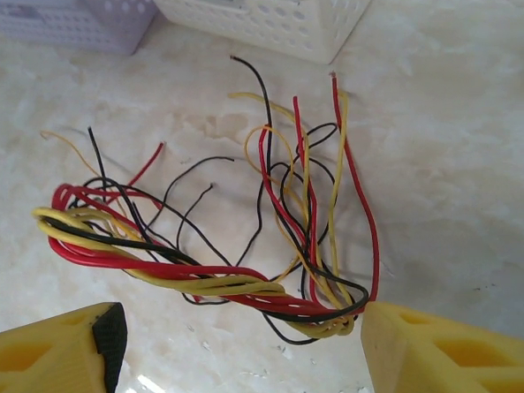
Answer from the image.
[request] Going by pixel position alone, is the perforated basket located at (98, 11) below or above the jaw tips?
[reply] The perforated basket located at (98, 11) appears above the jaw tips in the photo.
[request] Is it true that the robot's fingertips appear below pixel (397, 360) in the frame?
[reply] No.
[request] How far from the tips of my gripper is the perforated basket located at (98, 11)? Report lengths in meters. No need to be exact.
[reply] Measured from the fingertips, the perforated basket located at (98, 11) is 0.32 meters away.
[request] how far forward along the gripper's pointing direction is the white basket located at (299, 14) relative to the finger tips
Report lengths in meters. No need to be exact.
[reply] Counting only the direction the gripper points, the white basket located at (299, 14) is ahead of the jaw tips by 0.19 meters.
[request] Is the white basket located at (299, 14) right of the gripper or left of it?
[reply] Aligning the TCP with the white basket located at (299, 14) requires a shift to the right.
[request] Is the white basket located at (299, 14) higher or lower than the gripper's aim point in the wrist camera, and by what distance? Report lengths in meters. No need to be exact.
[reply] In the wrist camera image, the vertical offset of the white basket located at (299, 14) from the gripper's pointing line is 0.08 meters up.
